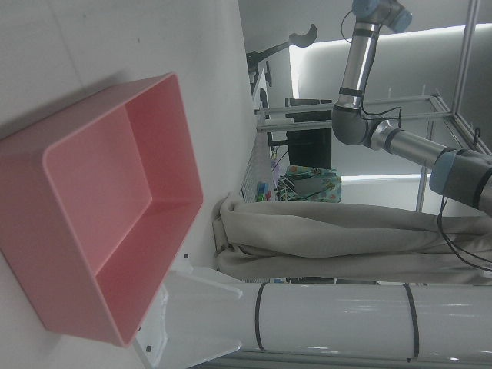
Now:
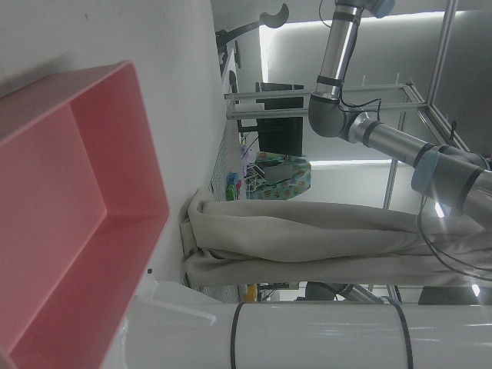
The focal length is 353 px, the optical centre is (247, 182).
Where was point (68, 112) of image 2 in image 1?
[124, 113]
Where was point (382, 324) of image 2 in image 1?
[390, 299]
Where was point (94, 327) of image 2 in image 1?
[145, 279]
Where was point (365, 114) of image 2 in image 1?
[387, 121]
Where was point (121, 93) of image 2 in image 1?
[166, 99]
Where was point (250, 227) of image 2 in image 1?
[276, 225]
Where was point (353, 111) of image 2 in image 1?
[374, 119]
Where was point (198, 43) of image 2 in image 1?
[230, 62]
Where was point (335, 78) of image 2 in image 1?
[356, 88]
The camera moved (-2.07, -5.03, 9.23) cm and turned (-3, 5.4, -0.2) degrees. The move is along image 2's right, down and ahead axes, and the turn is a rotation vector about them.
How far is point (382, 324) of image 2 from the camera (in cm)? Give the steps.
In image 1: (390, 299)
Lens distortion: small
Without the rotation = (390, 299) rotated by (3, -5.4, 0.2) degrees = (350, 276)
Disparity in y = 276 − 324 = -48 px
Pixels from centre = 276 − 182 = 94 px
Depth = (focal length × move down − pixels from centre × move ahead) / disparity = (353 × (-5.03) − 94 × 9.23) / (-48) = (-1775.59 − 867.62) / (-48) = -2643.21 / (-48) = 55.1 cm
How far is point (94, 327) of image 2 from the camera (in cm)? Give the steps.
In image 1: (145, 279)
Lens distortion: small
Without the rotation = (145, 279) rotated by (3, -5.4, 0.2) degrees = (109, 262)
Disparity in y = 262 − 327 = -65 px
Pixels from centre = 262 − 182 = 80 px
Depth = (focal length × move down − pixels from centre × move ahead) / disparity = (353 × (-5.03) − 80 × 9.23) / (-65) = (-1775.59 − 738.4) / (-65) = -2513.99 / (-65) = 38.7 cm
